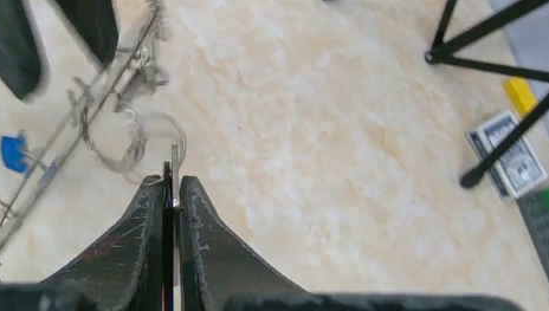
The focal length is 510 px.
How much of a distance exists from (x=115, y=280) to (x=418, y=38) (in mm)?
634

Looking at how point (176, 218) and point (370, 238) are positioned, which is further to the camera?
point (370, 238)

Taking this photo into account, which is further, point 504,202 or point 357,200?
point 504,202

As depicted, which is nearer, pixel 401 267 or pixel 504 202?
pixel 401 267

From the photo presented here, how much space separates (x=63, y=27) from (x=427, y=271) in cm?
45.0

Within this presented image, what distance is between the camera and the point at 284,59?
560 mm

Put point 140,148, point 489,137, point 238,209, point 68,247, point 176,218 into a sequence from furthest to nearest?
point 489,137 > point 238,209 > point 140,148 > point 68,247 > point 176,218

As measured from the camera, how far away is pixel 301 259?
1.697 ft

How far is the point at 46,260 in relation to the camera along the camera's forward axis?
1.345 feet

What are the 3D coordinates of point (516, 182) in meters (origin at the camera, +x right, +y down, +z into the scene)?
(0.273, 0.029, 0.642)

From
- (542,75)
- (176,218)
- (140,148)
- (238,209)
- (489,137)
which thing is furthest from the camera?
(489,137)

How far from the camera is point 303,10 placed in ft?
1.93

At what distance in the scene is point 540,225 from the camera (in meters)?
0.66

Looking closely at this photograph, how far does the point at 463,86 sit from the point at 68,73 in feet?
1.55

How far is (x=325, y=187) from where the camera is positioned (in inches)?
21.57

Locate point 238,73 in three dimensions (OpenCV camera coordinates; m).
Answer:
(-0.038, -0.085, 0.531)

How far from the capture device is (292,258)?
0.51m

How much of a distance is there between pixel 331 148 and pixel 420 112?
0.13 m

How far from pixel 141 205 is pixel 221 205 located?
380mm

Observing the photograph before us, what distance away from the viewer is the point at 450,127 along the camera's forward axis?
25.33 inches

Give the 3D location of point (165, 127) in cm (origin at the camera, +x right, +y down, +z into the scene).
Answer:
(-10.5, -2.7, 48.2)

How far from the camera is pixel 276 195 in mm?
520

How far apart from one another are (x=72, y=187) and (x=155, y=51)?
6.12 inches
